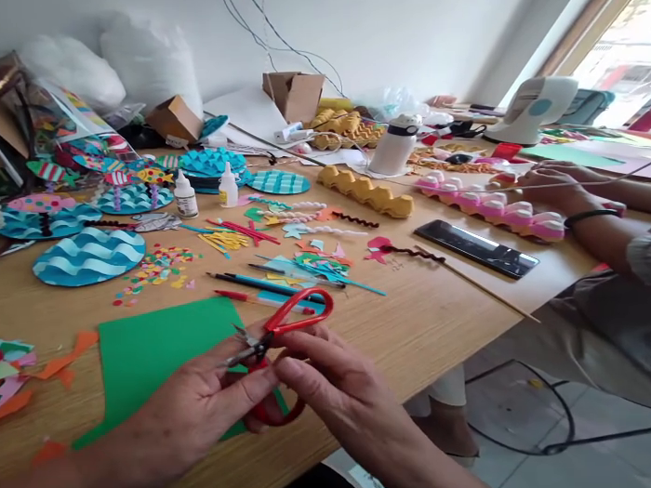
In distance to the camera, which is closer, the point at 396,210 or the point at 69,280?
the point at 69,280

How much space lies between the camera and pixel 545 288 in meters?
0.485

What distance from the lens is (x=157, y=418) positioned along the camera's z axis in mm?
142

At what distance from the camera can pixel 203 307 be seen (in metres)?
0.328

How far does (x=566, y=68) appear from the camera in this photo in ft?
6.894

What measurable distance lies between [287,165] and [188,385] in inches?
27.98

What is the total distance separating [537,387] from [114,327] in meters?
1.344

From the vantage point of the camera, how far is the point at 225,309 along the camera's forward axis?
1.089ft

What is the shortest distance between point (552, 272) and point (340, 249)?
1.023 ft

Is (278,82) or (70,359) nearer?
(70,359)

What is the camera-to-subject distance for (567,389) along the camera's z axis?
1179 mm

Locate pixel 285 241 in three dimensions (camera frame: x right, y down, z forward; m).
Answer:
(-0.066, -0.007, 0.466)

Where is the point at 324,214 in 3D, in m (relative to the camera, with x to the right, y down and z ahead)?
(-0.005, -0.074, 0.552)

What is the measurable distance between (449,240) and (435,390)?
1.878 feet

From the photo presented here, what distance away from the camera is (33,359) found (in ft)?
0.776

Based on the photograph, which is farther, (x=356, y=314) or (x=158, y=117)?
(x=158, y=117)

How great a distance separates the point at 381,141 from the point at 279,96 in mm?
513

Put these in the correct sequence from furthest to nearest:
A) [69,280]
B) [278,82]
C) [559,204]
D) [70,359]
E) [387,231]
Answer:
[278,82], [559,204], [387,231], [69,280], [70,359]

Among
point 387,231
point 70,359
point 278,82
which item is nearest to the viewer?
point 70,359

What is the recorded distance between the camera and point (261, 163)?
73.1cm

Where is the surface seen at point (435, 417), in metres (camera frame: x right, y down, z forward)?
(0.269, 0.590, 0.862)

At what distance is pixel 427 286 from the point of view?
44.1 cm

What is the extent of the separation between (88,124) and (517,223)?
839mm
